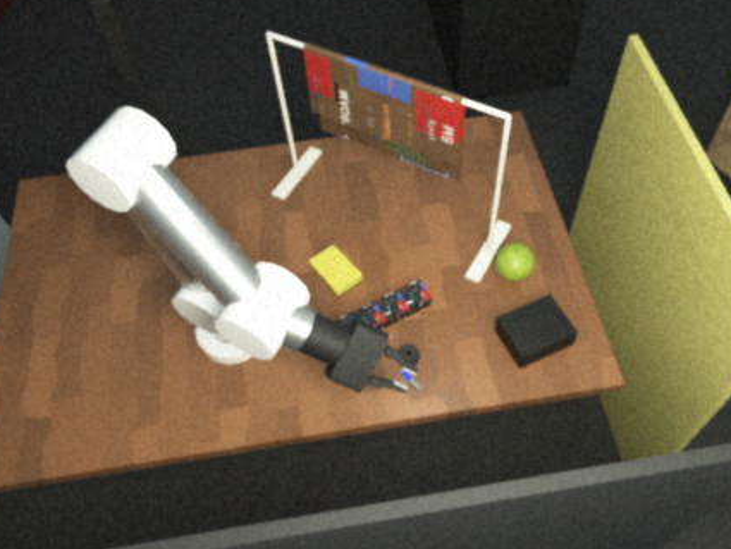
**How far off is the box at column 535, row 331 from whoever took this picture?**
4.1 ft

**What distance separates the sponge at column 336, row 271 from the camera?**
4.6 ft

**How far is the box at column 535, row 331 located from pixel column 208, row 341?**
2.0 ft

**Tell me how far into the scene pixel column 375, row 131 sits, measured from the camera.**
4.3 ft

